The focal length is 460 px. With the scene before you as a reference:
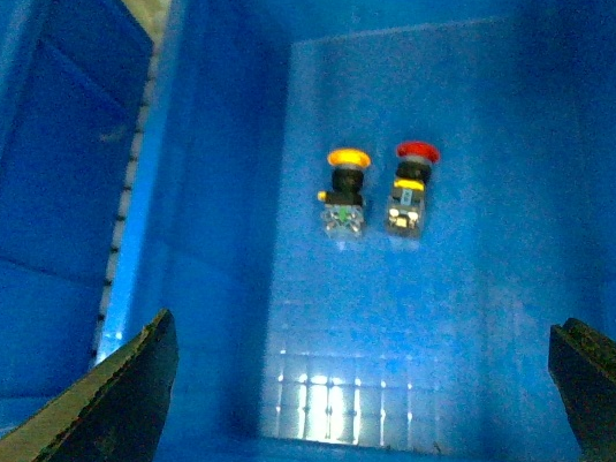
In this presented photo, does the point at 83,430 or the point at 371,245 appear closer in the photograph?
the point at 83,430

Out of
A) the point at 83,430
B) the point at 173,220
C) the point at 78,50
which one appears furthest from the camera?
the point at 78,50

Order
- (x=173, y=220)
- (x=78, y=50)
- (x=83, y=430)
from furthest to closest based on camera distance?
(x=78, y=50), (x=173, y=220), (x=83, y=430)

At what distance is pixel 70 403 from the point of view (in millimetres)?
73

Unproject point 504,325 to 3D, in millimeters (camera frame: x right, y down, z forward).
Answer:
(156, 75, 356)

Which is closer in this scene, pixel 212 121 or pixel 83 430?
pixel 83 430

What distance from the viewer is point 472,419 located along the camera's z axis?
0.337 metres

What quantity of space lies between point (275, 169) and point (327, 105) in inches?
3.49

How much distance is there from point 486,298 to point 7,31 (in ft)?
1.488

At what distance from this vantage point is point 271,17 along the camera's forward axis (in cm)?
47.3

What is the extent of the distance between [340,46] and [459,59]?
0.129 m

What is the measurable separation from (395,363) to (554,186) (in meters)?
0.204

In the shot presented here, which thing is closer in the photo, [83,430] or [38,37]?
[83,430]

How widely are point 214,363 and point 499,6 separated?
0.426 meters

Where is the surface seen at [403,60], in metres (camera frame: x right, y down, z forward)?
(0.100, -0.177, 0.473)

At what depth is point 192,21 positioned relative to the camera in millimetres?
349

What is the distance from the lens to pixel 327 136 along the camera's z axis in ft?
1.519

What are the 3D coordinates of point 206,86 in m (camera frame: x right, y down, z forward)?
(-0.080, -0.114, 0.364)

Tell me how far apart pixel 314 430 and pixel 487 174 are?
0.263m

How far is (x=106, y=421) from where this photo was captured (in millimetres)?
74

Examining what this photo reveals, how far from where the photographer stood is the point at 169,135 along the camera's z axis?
31.0cm

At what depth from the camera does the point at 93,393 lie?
7.5 cm

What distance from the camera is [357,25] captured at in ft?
1.590
